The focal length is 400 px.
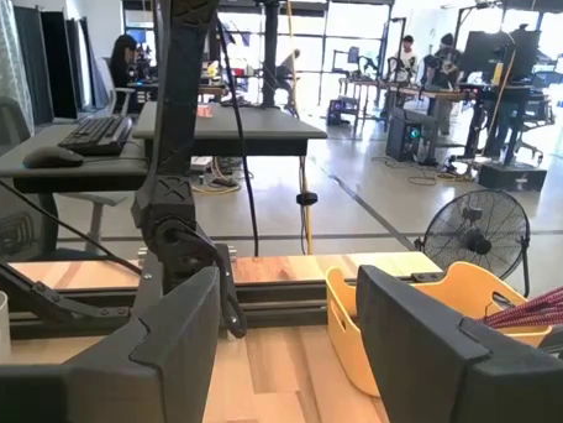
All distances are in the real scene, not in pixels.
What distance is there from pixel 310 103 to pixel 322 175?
115.7 cm

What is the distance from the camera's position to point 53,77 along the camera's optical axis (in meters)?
4.875

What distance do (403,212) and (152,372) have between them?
3.407 metres

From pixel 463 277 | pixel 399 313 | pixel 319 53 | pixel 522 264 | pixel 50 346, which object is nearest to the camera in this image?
pixel 399 313

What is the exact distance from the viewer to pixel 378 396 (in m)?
0.395

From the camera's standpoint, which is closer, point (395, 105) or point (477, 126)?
point (477, 126)

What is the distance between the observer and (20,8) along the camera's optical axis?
4370mm

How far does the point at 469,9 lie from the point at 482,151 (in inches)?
62.33

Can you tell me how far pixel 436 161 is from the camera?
15.061 feet

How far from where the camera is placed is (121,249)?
2256 mm

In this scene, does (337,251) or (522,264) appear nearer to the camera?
(522,264)

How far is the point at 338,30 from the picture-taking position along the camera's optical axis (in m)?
4.601

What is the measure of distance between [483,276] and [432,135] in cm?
440.0

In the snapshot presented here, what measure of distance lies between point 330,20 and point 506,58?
6.166 feet

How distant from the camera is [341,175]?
4.227 metres

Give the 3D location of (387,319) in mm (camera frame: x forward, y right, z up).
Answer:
(88, 23, -23)

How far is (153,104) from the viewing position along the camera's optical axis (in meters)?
1.227

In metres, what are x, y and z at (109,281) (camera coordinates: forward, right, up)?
(0.546, -0.243, -0.098)

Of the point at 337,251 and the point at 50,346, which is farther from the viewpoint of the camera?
the point at 337,251

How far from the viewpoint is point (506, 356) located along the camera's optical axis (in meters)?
0.063

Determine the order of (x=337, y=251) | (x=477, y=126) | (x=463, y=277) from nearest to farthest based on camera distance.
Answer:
(x=463, y=277) → (x=337, y=251) → (x=477, y=126)

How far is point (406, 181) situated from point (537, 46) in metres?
1.627

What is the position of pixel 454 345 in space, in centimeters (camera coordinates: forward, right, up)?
(6.6, 2.8, -2.2)
